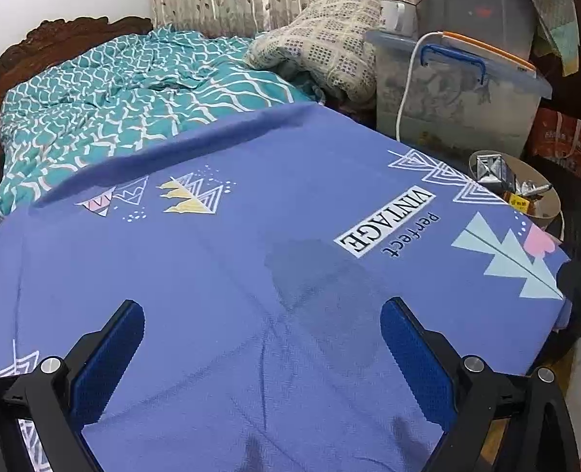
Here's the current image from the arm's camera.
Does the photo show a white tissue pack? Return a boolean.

False

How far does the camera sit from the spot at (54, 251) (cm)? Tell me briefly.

About 32.5 cm.

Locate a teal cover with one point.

(118, 106)

